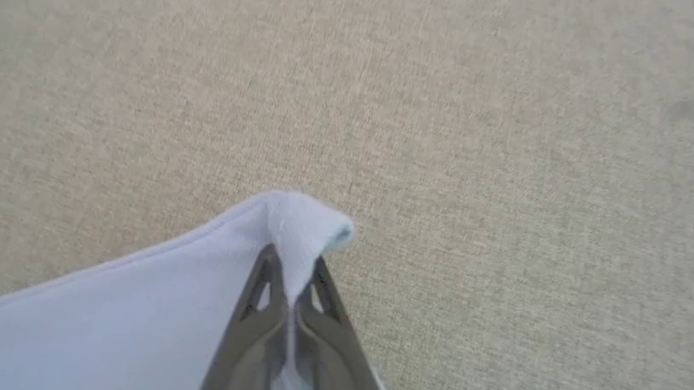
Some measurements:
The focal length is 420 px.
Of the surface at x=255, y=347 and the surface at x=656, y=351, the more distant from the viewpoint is the surface at x=656, y=351.
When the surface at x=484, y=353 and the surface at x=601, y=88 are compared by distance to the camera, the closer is the surface at x=484, y=353.
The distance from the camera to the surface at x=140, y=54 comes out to 7.1 inches.
